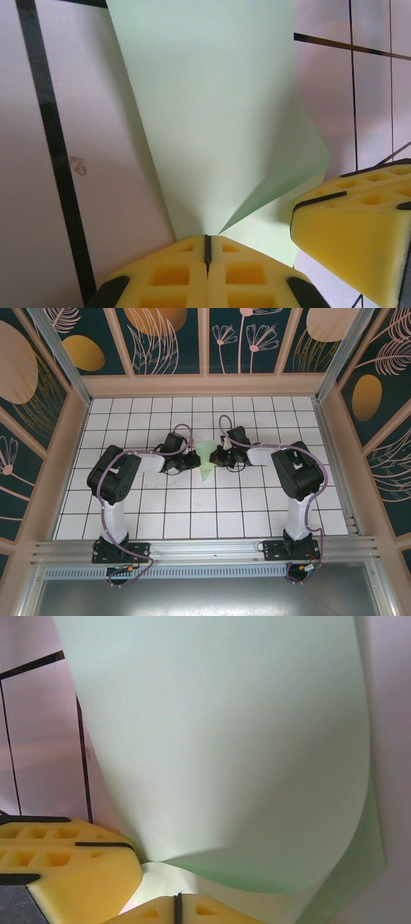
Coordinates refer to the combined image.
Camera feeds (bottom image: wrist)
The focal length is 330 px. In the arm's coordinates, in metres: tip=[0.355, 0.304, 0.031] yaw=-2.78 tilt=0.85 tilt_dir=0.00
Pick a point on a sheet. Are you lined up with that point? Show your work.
Sheet: at (221, 732)
Going straight down, the gripper lands at: (217, 893)
Offset right in the picture ≈ 0.002 m
Offset up in the picture ≈ 0.051 m
Picture right, in the arm's axes = (cos(yaw), sin(yaw)) = (cos(-2.78), sin(-2.78)) = (-0.935, -0.354)
Picture up, in the arm's axes = (-sin(yaw), cos(yaw)) = (0.354, -0.935)
Move = offset right * picture right + offset up * picture up = 0.002 * (-0.935, -0.354) + 0.051 * (0.354, -0.935) = (0.016, -0.048) m
Target = tip + move = (0.355, 0.304) + (0.016, -0.048) = (0.371, 0.256) m
Distance to move = sqrt(0.016^2 + (-0.048)^2) = 0.051 m
Lined up (within 0.02 m)? 0.051 >= 0.02, so no
